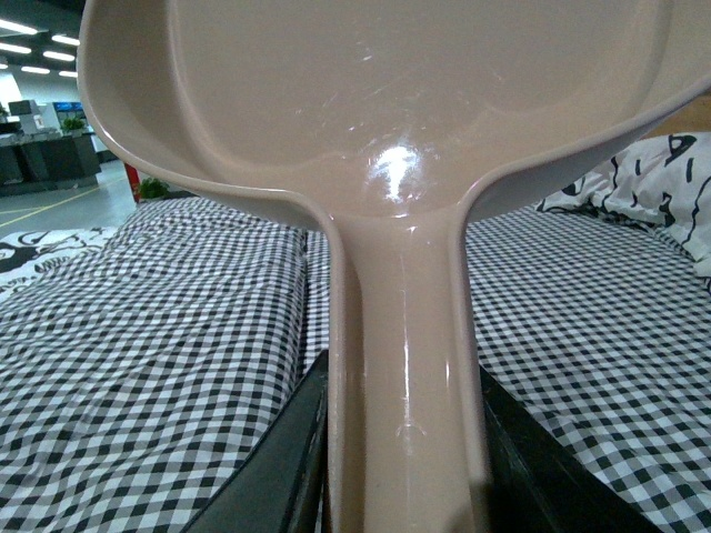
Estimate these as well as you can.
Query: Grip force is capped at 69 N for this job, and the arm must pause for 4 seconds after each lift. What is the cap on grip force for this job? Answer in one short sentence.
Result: The grip force is capped at 69 N.
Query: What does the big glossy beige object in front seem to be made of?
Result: Smooth plastic
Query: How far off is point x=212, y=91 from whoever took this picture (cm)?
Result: 18.7 cm.
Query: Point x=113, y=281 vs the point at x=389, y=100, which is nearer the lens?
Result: The point at x=389, y=100.
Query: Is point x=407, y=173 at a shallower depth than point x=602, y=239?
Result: Yes.
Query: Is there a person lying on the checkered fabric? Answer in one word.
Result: No
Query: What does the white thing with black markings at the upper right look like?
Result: A pillow
